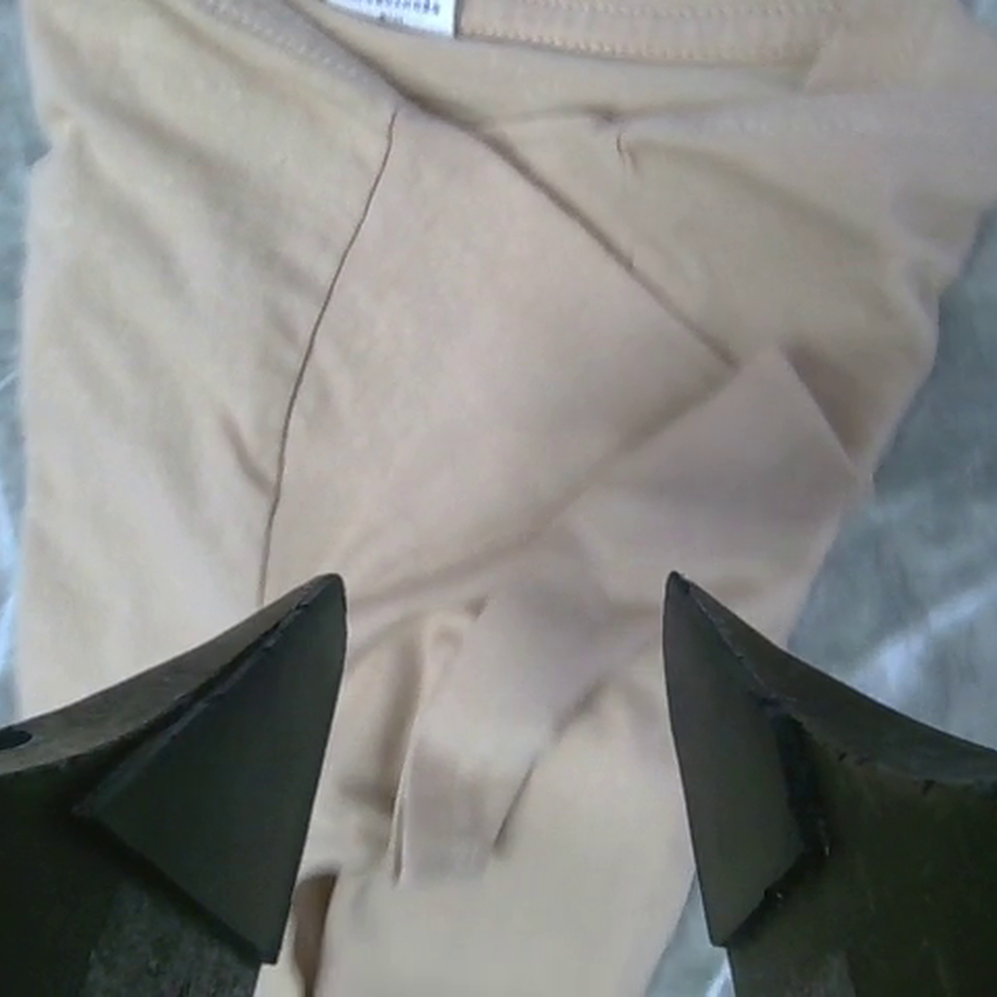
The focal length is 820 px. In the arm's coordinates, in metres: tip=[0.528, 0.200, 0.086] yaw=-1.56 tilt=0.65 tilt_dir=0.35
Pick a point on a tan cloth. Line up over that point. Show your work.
Tan cloth: at (497, 331)
Spot straight below the gripper: (575, 502)
Gap right in the picture ≈ -0.021 m
Gap up in the picture ≈ 0.042 m
Picture right, in the arm's axes = (cos(yaw), sin(yaw)) = (cos(-1.56), sin(-1.56)) = (0.011, -1.000)
Picture up, in the arm's axes = (-sin(yaw), cos(yaw)) = (1.000, 0.011)
Move = gap right · picture right + gap up · picture up = -0.021 · (0.011, -1.000) + 0.042 · (1.000, 0.011) = (0.042, 0.021) m
Goal = tip + move = (0.528, 0.200) + (0.042, 0.021) = (0.570, 0.221) m
Length of the move = √(0.042² + 0.021²) = 0.047 m
Lined up before moving (within 0.02 m)? 0.047 ≥ 0.02, so no
